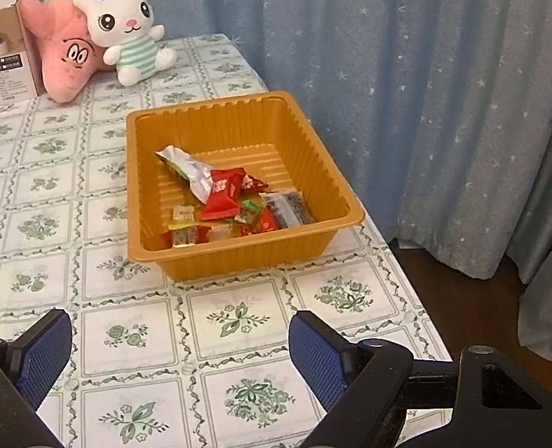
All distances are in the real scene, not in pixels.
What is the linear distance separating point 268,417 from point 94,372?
153mm

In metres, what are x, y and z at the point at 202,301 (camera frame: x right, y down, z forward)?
(-0.067, 0.072, 0.446)

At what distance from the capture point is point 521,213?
1377 millimetres

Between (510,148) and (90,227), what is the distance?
107.3 cm

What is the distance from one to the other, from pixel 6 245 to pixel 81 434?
263mm

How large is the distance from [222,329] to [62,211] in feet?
0.848

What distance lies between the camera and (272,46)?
1057mm

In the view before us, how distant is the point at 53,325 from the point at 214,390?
292 mm

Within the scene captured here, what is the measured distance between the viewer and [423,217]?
1444 millimetres

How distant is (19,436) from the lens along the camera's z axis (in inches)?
2.25

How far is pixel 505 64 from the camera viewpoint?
1.058 metres

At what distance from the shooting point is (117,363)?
0.389 metres

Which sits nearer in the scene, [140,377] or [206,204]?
[140,377]

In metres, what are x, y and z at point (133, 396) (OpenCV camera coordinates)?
(-0.112, 0.143, 0.367)

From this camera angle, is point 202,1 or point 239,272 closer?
point 239,272

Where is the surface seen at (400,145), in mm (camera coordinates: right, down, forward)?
(339, -205, 1266)

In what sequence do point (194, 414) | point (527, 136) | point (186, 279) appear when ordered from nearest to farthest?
point (194, 414) → point (186, 279) → point (527, 136)

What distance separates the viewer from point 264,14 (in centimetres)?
100.5

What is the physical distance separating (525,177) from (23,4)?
123.7 centimetres

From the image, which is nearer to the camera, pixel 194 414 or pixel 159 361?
pixel 194 414

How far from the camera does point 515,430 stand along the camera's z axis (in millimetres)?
64

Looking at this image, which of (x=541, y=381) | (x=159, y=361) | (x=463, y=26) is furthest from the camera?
(x=541, y=381)

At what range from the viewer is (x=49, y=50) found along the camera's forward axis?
73.4cm
